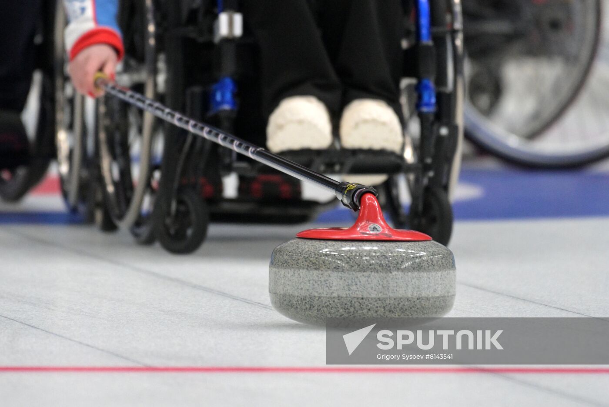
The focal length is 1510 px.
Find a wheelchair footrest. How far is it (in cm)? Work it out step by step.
Pixel: (349, 161)
Edge pixels: (281, 155), (410, 166)
Size in the image = √((410 - 281)² + (166 - 155)²) = 129 px
Physical size ≈ 26.0 cm
Depth = focal length · physical size / size in the image = 1510 · 26.0 / 129 = 304.3 cm
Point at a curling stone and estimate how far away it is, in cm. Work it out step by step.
Pixel: (362, 272)
Edge pixels: (270, 274), (455, 270)
Size in the image = √((455 - 270)² + (274 - 270)²) = 185 px
Physical size ≈ 28.8 cm
Depth = focal length · physical size / size in the image = 1510 · 28.8 / 185 = 235.1 cm
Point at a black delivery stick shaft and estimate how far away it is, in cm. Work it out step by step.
Pixel: (236, 144)
Edge pixels: (95, 81), (375, 193)
Size in the image = √((375 - 95)² + (193 - 81)²) = 302 px
Physical size ≈ 55.2 cm
Depth = focal length · physical size / size in the image = 1510 · 55.2 / 302 = 276.0 cm
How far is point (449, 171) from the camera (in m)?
3.210
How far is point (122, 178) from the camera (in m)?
3.620
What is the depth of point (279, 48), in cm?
304.3
